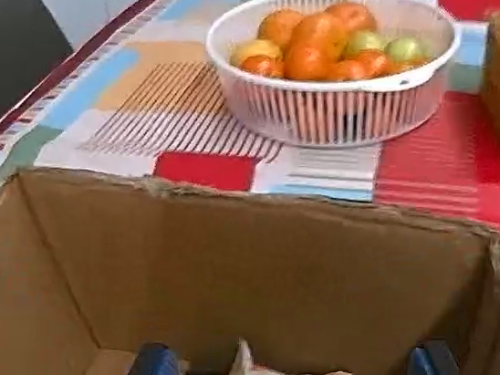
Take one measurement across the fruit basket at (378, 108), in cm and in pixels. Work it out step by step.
Physical size ≈ 21.0 cm
Edge pixels: (214, 67), (449, 67)
Size in pixels = 449 - 214 = 235 px
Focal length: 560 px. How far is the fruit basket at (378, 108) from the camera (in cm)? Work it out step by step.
Distance from the camera = focal length × physical size / size in pixels = 560 × 21.0 / 235 = 50.0 cm
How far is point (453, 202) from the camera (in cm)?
43.9
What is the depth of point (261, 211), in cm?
22.7
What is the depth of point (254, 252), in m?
0.243
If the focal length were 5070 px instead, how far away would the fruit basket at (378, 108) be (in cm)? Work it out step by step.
Distance from the camera = focal length × physical size / size in pixels = 5070 × 21.0 / 235 = 453.1 cm
